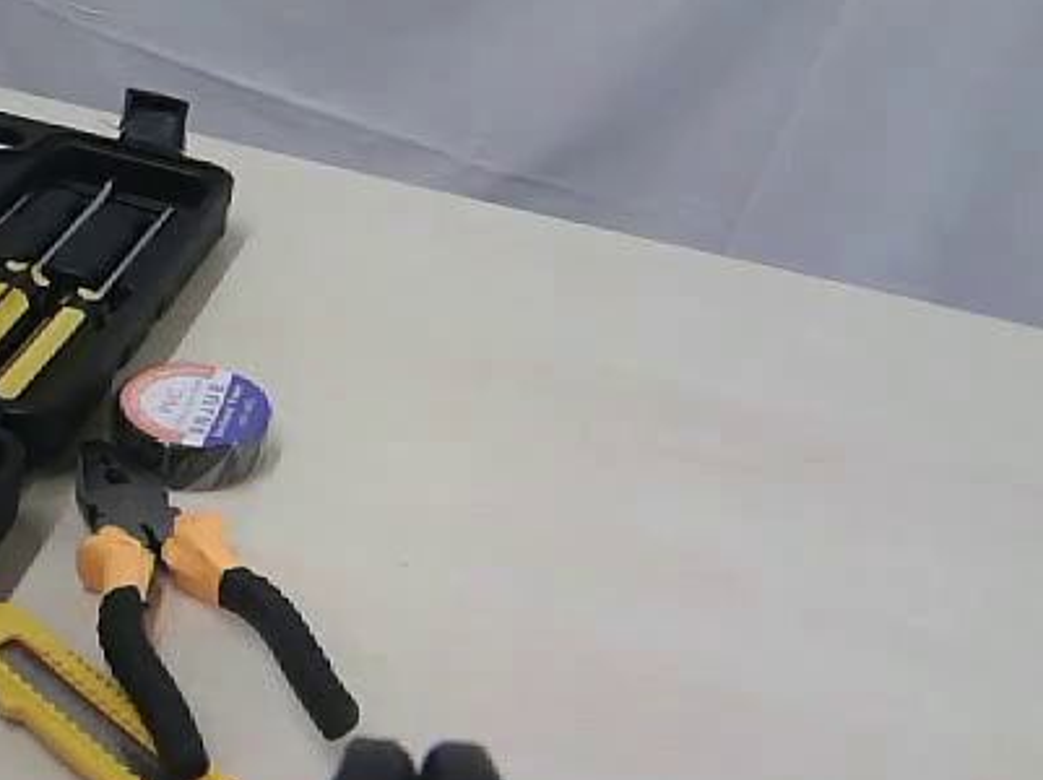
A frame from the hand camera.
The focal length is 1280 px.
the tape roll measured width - 51 millimetres.
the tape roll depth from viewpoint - 427 millimetres.
